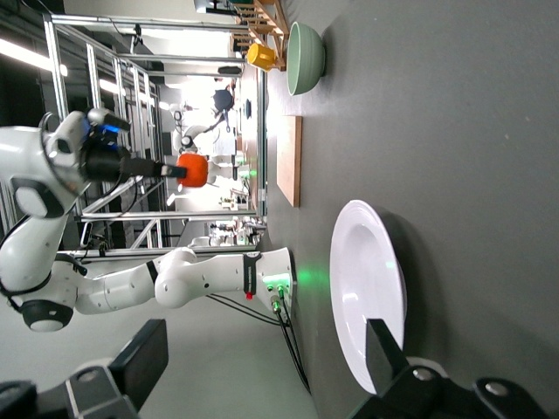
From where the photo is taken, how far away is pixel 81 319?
3.644ft

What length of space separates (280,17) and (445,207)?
1007mm

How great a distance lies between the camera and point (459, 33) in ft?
0.881

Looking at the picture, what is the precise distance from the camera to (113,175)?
0.591 m

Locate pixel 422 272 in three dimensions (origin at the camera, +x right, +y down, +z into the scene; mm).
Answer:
(137, 61, 330)

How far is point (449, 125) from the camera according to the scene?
284 millimetres

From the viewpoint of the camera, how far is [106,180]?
59.7 cm

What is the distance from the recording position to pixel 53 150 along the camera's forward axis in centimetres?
54.3

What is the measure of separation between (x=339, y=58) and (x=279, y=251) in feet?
2.078

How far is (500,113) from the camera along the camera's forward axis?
230 mm

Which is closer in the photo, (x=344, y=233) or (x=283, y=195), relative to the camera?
(x=344, y=233)

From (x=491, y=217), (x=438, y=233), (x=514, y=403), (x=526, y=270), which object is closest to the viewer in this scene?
(x=514, y=403)

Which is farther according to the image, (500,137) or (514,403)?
(500,137)

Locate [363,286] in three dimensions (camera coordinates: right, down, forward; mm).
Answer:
(108, 101, 448)

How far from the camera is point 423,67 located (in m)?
0.320

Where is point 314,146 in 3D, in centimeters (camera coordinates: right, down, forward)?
(6.8, -13.9, 73.1)

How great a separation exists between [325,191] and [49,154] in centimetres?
47.8

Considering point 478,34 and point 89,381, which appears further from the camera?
point 478,34

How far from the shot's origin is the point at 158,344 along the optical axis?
142mm

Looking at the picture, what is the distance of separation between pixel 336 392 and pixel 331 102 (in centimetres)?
52.8

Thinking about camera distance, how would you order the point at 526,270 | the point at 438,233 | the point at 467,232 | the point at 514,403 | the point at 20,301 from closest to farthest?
the point at 514,403 < the point at 526,270 < the point at 467,232 < the point at 438,233 < the point at 20,301

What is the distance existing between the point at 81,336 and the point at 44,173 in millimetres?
696

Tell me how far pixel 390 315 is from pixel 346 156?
266 mm
